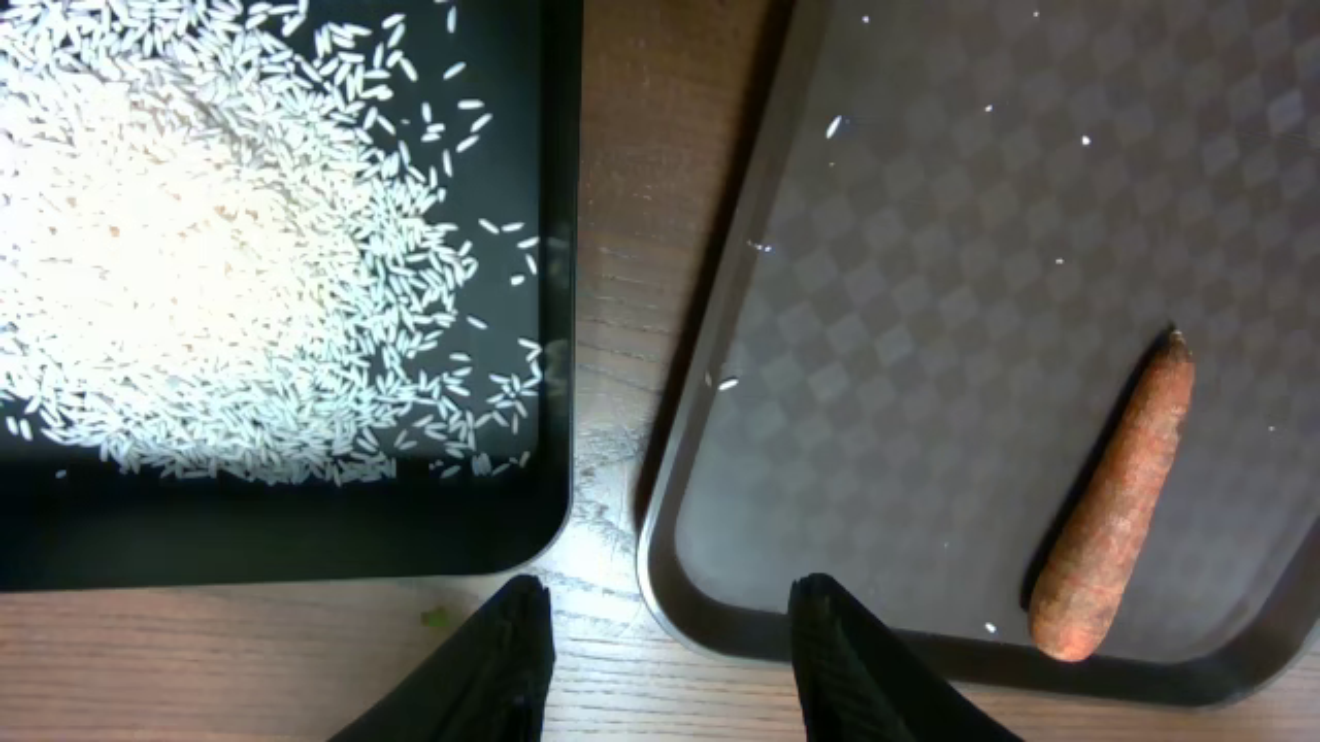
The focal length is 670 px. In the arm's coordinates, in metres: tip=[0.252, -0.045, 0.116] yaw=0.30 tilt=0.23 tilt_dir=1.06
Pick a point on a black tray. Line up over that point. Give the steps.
Black tray: at (104, 528)
Going straight down, the gripper lands at: (595, 360)
Gap right in the picture ≈ -0.145 m
Gap up in the picture ≈ -0.042 m
Picture right, in the arm's axes = (cos(yaw), sin(yaw)) = (cos(0.30), sin(0.30)) = (0.955, 0.296)
Picture up, in the arm's axes = (-sin(yaw), cos(yaw)) = (-0.296, 0.955)
Move = gap right × picture right + gap up × picture up = -0.145 × (0.955, 0.296) + (-0.042) × (-0.296, 0.955) = (-0.126, -0.083) m
New position = tip + move = (0.252, -0.045) + (-0.126, -0.083) = (0.126, -0.128) m
Length of the move = √((-0.126)² + (-0.083)²) = 0.151 m
Lined up already (within 0.02 m)? 0.151 ≥ 0.02, so no
